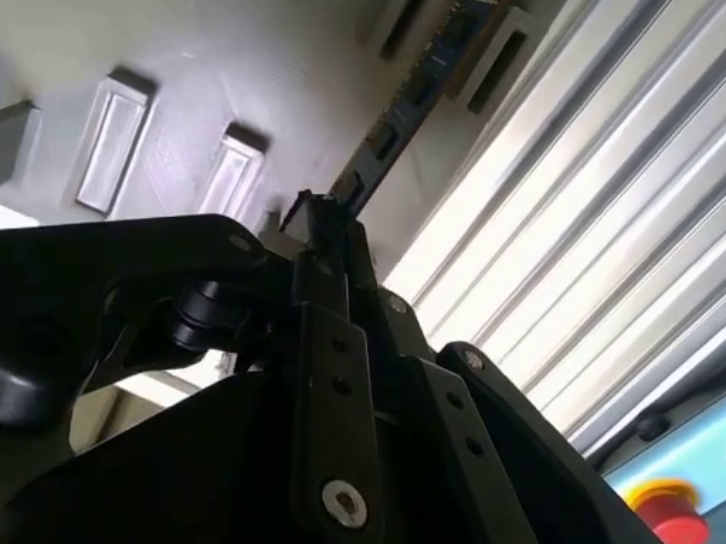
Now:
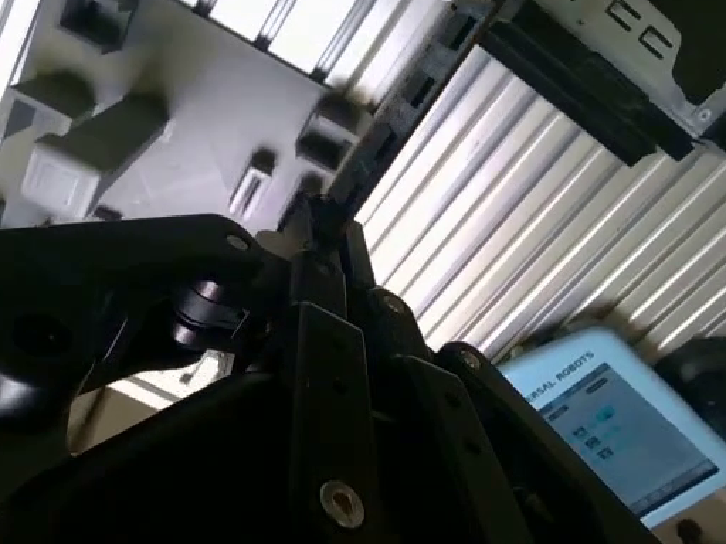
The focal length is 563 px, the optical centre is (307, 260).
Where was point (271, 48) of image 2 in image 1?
out of view
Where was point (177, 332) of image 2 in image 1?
on the gripper
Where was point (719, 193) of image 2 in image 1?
out of view
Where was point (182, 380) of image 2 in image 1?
hidden
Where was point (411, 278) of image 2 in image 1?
[653, 195]
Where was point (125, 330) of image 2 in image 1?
on the gripper
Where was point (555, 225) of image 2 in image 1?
out of view
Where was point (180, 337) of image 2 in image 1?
on the gripper
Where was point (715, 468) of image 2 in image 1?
out of view
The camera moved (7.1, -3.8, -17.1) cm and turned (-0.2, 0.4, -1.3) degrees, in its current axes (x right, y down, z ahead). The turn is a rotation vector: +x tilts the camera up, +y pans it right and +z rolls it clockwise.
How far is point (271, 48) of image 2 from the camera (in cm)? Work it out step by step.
Same point in image 1: out of view, so can't triangulate
Depth by eye ~ 34.1 cm
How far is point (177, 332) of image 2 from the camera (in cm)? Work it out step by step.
Same point in image 1: it moves with the camera, so can't triangulate
Depth by eye ~ 10.4 cm
